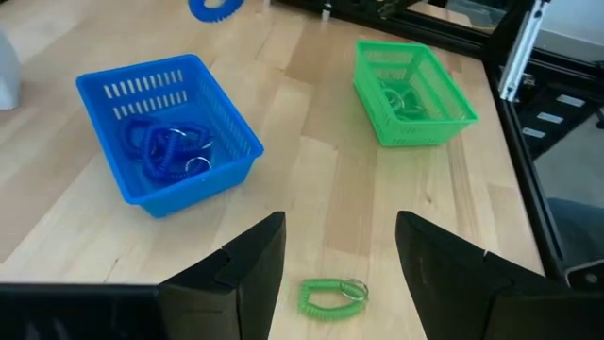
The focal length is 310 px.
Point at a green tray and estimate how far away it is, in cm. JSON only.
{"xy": [416, 104], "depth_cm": 44.6}
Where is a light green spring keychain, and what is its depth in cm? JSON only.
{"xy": [351, 287], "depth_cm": 27.5}
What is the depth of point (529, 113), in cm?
63.0
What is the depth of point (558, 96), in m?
0.591
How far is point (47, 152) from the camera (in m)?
0.301
